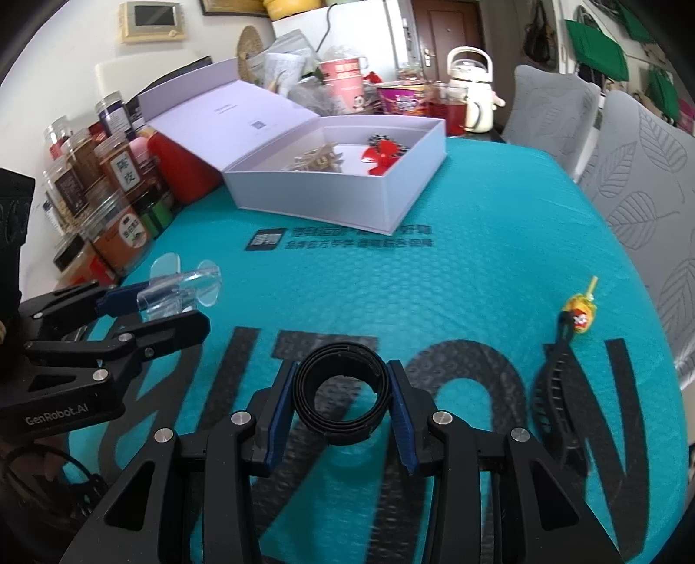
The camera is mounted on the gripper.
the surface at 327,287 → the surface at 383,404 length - 12.2 cm.
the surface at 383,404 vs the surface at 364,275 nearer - The surface at 383,404.
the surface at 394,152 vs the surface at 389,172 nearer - The surface at 389,172.
